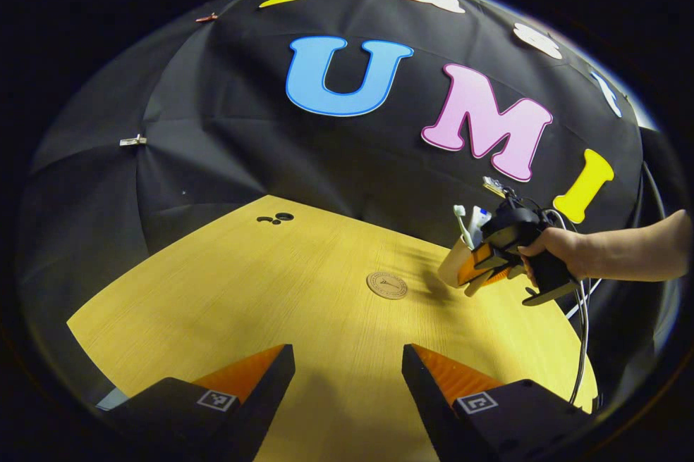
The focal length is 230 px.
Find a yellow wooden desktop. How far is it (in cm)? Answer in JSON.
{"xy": [295, 301], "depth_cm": 35.1}
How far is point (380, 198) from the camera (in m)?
0.639
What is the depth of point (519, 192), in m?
0.521
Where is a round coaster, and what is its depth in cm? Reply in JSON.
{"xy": [387, 285], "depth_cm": 45.7}
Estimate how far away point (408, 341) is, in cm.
33.0
